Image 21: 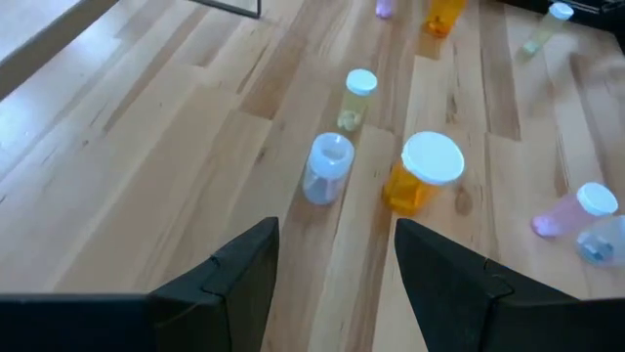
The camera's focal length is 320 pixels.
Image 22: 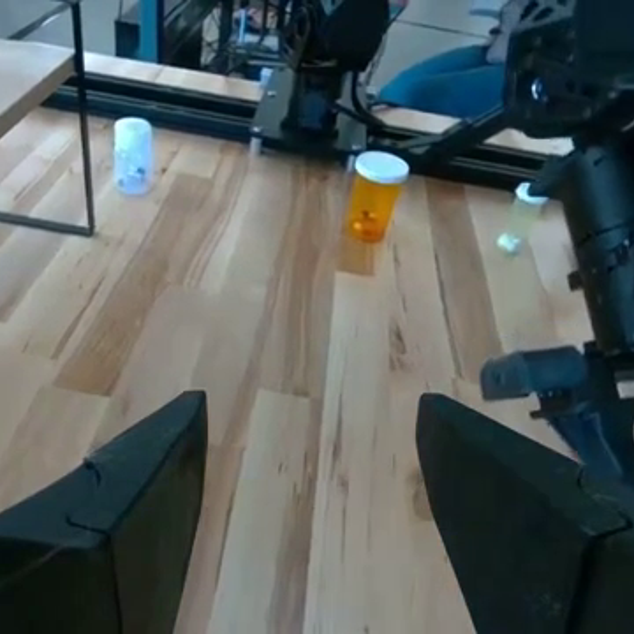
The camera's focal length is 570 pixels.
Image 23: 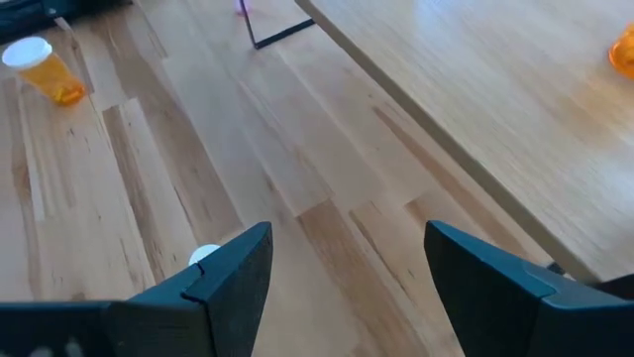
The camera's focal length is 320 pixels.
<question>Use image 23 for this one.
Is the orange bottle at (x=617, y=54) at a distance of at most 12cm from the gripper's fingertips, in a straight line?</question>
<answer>no</answer>
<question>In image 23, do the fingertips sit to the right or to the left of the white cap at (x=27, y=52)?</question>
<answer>right</answer>
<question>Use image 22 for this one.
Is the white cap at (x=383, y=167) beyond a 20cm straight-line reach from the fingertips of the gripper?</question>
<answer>yes</answer>
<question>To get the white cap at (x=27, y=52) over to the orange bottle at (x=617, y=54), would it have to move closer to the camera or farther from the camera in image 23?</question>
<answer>closer</answer>
